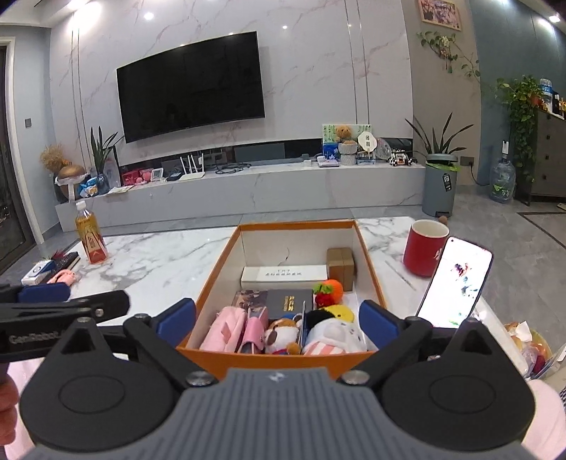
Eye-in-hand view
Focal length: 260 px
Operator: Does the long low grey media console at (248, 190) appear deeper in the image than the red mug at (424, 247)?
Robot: Yes
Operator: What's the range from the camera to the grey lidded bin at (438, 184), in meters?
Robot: I'd say 1.422 meters.
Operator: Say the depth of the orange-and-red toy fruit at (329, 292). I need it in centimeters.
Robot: It's 40.5 centimeters away.
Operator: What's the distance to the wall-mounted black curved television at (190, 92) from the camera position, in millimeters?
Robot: Around 1514 millimeters.
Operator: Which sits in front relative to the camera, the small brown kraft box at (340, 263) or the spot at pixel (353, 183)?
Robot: It looks like the small brown kraft box at (340, 263) is nearer.
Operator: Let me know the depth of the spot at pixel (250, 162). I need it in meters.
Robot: Somewhere near 1.873 meters.
